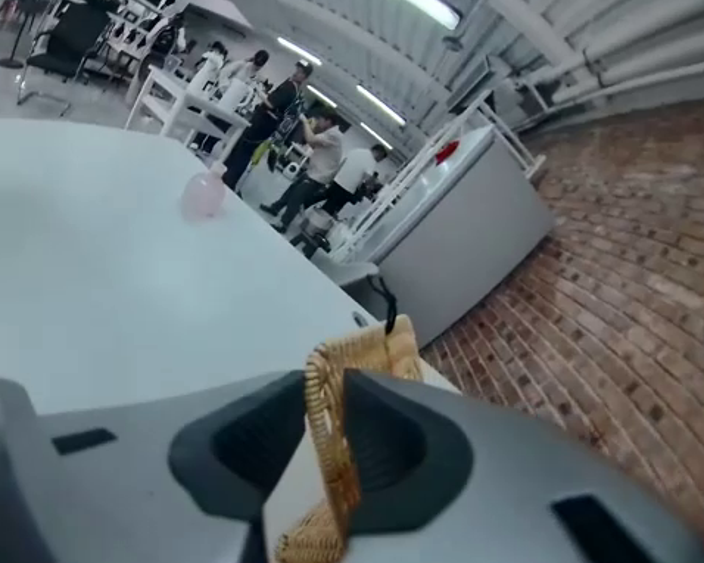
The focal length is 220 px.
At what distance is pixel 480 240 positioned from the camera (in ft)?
2.938

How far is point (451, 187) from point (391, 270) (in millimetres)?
426

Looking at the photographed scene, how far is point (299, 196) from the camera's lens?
8.109ft

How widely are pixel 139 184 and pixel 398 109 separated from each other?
4760 mm

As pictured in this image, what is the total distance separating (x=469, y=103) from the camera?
205.2cm

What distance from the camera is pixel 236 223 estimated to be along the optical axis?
432 mm

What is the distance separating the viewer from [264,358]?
0.876ft

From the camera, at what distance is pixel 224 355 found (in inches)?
8.96

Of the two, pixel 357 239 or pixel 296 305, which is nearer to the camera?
pixel 296 305

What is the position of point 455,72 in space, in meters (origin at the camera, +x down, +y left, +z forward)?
(-2.536, -1.387, 1.982)

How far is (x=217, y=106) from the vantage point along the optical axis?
1.164m

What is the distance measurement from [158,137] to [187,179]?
20.8cm

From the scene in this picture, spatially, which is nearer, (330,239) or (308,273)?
(308,273)

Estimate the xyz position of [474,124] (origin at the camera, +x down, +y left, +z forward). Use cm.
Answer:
(-100.2, -84.1, 117.4)

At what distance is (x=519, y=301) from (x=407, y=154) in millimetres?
4096

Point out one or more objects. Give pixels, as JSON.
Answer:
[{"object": "woven lid", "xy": [363, 358]}]

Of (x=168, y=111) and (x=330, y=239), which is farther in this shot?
(x=330, y=239)

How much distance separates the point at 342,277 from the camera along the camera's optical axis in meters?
0.722
